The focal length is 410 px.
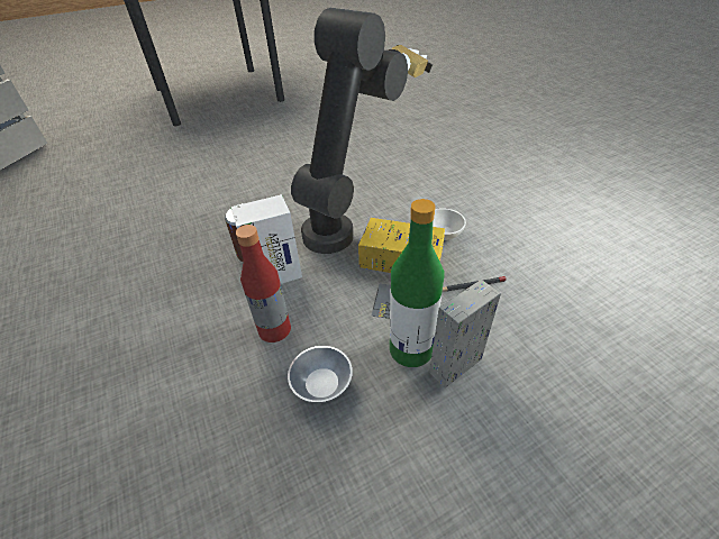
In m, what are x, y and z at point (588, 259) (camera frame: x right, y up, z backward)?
(0.478, 0.020, -0.863)

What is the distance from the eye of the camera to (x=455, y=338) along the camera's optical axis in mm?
570

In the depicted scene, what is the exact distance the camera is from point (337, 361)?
68.6 centimetres

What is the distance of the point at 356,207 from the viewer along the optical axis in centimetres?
103.1

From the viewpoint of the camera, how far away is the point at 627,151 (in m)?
1.180

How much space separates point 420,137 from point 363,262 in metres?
0.613

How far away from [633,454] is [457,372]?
25.8 cm

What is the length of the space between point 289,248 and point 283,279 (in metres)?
0.077

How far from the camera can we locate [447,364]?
0.620 m

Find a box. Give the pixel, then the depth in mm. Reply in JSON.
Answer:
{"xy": [463, 331], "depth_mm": 575}

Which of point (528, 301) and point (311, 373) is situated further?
point (528, 301)

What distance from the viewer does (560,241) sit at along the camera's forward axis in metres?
0.907

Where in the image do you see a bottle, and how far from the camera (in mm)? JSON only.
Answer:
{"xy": [416, 291], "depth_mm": 564}

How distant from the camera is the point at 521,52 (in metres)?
1.838

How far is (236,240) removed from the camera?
85.0 cm

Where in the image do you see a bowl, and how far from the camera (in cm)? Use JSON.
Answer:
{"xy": [449, 222], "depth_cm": 95.3}

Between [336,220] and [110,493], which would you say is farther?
[336,220]

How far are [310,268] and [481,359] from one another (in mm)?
389

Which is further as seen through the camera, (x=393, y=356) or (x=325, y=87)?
(x=325, y=87)

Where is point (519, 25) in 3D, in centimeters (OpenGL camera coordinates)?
(83.4, 127.3, -215.0)
